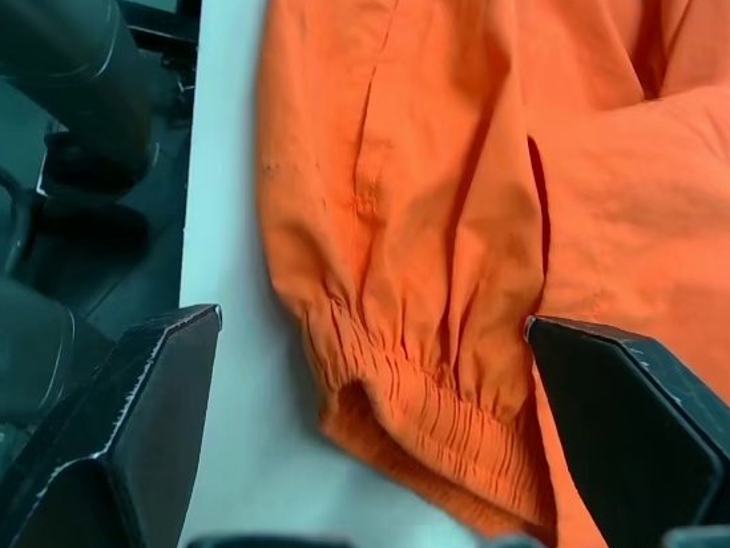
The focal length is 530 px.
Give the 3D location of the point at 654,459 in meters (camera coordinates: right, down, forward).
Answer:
(0.037, 0.023, 0.068)

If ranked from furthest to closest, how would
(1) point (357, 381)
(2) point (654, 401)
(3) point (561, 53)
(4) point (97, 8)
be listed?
(4) point (97, 8) → (3) point (561, 53) → (1) point (357, 381) → (2) point (654, 401)

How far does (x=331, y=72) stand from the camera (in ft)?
0.539

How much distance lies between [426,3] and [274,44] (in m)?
0.059

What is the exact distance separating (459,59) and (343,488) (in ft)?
0.461

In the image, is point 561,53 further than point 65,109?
No

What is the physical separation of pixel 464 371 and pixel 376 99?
8.5 centimetres

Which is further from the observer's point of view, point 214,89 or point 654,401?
point 214,89

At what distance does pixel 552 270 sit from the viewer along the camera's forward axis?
0.157m

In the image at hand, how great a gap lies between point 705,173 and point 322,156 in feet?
0.407

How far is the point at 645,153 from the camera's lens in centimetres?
17.4

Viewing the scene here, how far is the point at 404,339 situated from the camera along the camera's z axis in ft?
0.483

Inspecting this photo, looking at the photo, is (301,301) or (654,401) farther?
(301,301)

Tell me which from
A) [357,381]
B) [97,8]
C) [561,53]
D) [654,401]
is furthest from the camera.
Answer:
[97,8]

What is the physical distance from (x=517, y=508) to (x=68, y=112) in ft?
1.443

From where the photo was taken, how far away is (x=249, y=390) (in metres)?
0.149

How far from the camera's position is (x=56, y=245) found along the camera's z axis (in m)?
0.760

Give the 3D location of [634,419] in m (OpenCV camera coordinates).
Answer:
(0.036, 0.019, 0.071)

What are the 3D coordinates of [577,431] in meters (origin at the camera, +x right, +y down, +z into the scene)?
(0.034, 0.025, 0.086)

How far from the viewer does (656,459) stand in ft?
0.221

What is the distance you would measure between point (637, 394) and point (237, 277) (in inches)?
4.56

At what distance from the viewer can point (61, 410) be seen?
0.061 metres

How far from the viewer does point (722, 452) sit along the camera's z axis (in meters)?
0.059
